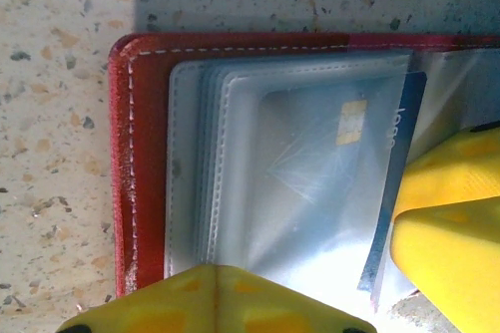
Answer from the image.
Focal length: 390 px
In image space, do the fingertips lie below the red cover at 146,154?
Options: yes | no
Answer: yes
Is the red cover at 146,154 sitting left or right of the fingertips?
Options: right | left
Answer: left
